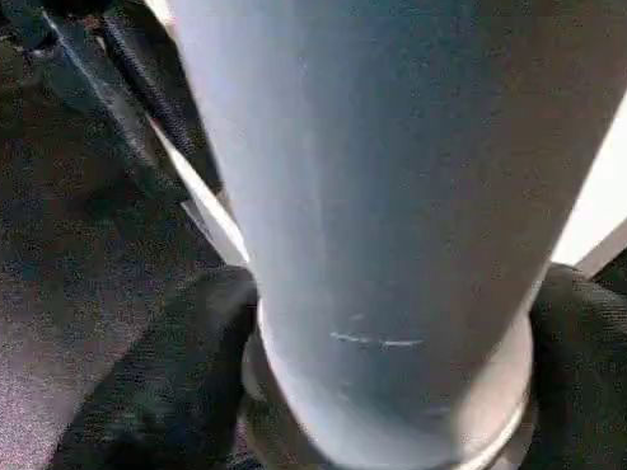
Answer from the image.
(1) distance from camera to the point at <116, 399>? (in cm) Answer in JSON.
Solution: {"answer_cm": 6.7}
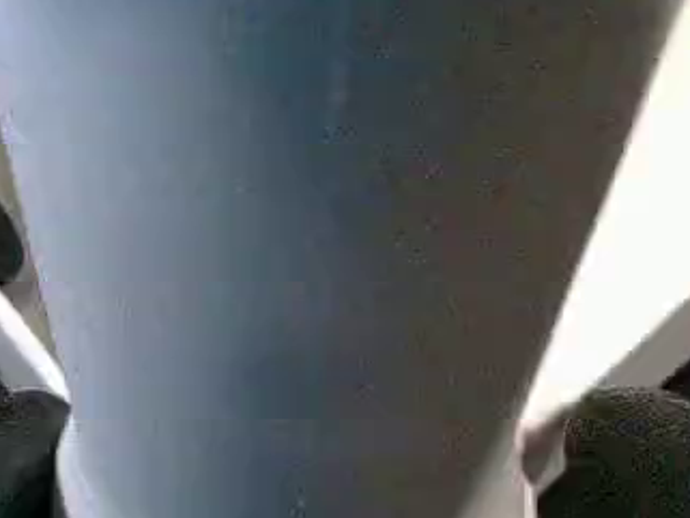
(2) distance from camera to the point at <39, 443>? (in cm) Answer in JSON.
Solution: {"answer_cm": 8.5}
